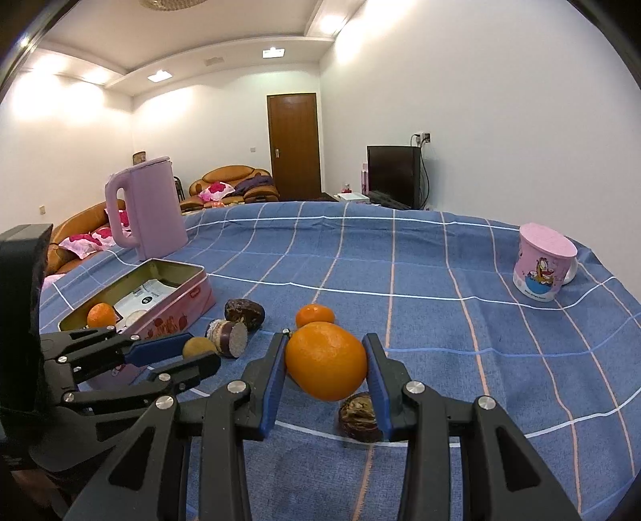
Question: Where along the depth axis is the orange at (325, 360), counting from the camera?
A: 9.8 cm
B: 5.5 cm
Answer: A

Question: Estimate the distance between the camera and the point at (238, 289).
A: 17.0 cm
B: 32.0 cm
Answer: B

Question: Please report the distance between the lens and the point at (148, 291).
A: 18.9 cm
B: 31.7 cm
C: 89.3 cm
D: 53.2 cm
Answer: B

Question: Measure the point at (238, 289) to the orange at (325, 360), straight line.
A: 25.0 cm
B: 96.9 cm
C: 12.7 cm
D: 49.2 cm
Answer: A

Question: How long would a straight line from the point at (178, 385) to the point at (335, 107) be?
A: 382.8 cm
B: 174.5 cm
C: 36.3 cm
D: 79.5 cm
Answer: A

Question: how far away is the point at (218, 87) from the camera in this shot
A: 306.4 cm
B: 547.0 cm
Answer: A

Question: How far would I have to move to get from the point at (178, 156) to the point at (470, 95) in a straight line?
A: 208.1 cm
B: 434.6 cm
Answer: B

